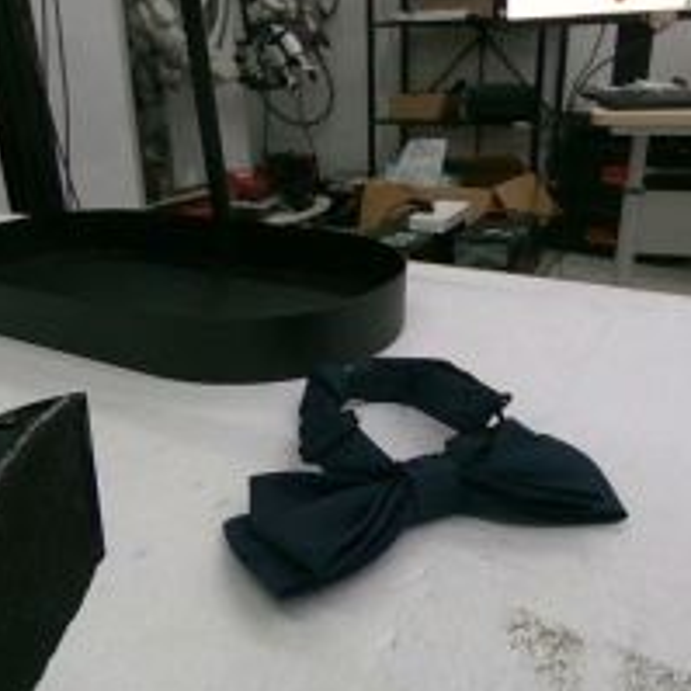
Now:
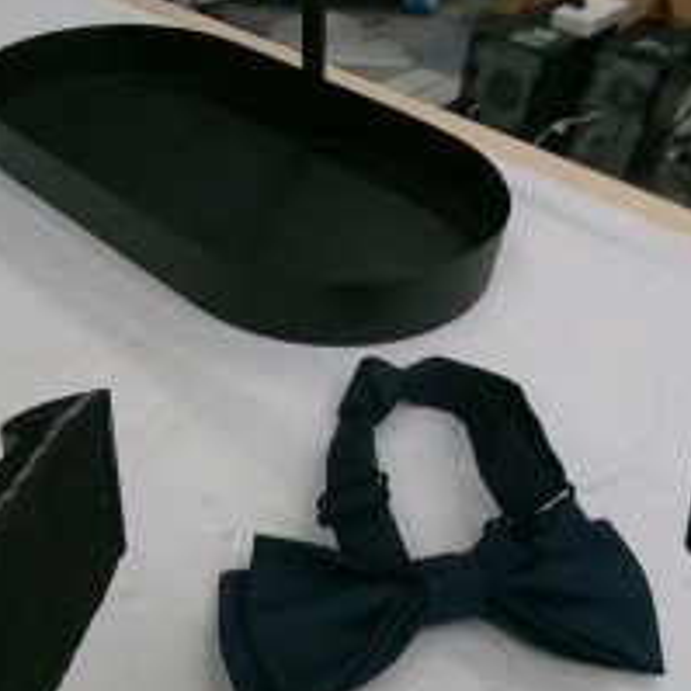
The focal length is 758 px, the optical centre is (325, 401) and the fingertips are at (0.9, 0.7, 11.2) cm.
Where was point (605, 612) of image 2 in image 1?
[565, 477]
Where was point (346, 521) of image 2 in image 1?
[326, 452]
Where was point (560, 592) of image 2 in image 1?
[522, 469]
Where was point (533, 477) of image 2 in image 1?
[473, 398]
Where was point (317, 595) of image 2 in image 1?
[317, 499]
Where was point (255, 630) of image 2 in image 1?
[268, 533]
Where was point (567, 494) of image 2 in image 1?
[506, 405]
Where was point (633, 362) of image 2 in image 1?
[538, 352]
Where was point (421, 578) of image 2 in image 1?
[402, 471]
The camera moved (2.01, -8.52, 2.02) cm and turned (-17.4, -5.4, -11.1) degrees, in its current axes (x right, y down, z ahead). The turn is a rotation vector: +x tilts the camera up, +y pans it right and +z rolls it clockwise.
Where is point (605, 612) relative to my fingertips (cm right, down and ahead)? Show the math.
Match in image 1: (565, 477)
Lens distortion: small
Corrected for the turn = (565, 477) rotated by (17.4, 5.4, 11.1) degrees = (651, 299)
Parallax in y = 299 - 612 = -313 px
Pixels from centre = 299 - 401 = -102 px
Depth = (focal length * move down - pixels from centre * move ahead) / parallax = (758 * (-8.52) - (-102) * 2.02) / (-313) = (-6458.16 - (-206.04)) / (-313) = -6252.12 / (-313) = 20.0 cm
Right of the camera = (x - centre x) * depth / focal length = (605 - 325) * 20.0 / 758 = 7.4 cm
Down from the camera = (y - centre y) * depth / focal length = (612 - 401) * 20.0 / 758 = 5.6 cm
Offset = (right, down, depth) - fingertips = (7.4, 5.6, 20.0) - (0.9, 0.7, 11.2) = (6.5, 4.9, 8.8) cm
Between the fingers? no
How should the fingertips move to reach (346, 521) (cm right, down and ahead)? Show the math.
Match in image 1: (326, 452)
Lens distortion: small
Corrected for the turn = (326, 452) rotated by (17.4, 5.4, 11.1) degrees = (411, 226)
Parallax in y = 226 - 521 = -295 px
Pixels from centre = 226 - 401 = -175 px
Depth = (focal length * move down - pixels from centre * move ahead) / parallax = (758 * (-8.52) - (-175) * 2.02) / (-295) = (-6458.16 - (-353.5)) / (-295) = -6104.66 / (-295) = 20.7 cm
Right of the camera = (x - centre x) * depth / focal length = (346 - 325) * 20.7 / 758 = 0.6 cm
Down from the camera = (y - centre y) * depth / focal length = (521 - 401) * 20.7 / 758 = 3.3 cm
Offset = (right, down, depth) - fingertips = (0.6, 3.3, 20.7) - (0.9, 0.7, 11.2) = (-0.3, 2.6, 9.5) cm
Between the fingers? no
